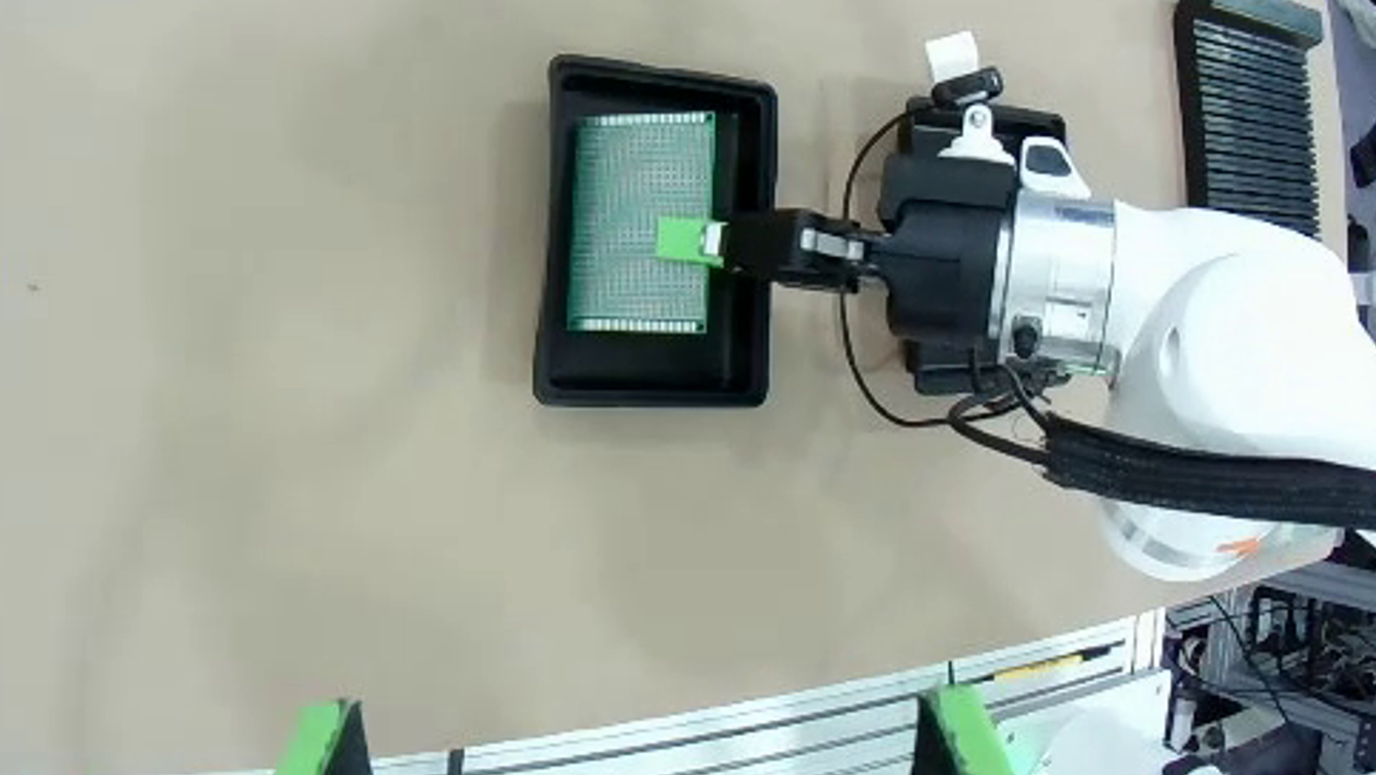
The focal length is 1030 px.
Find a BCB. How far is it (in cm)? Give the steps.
Location: (636, 215)
Edge pixels: (638, 331), (646, 115)
Span in pixels = √((646 - 638)² + (331 - 115)²) = 216 px
Actual span ≈ 12.7 cm
Distance = focal length × actual span / span in pixels = 1030 × 12.7 / 216 = 60.6 cm
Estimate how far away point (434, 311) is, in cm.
55.1
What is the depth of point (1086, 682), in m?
0.93
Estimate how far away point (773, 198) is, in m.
0.59
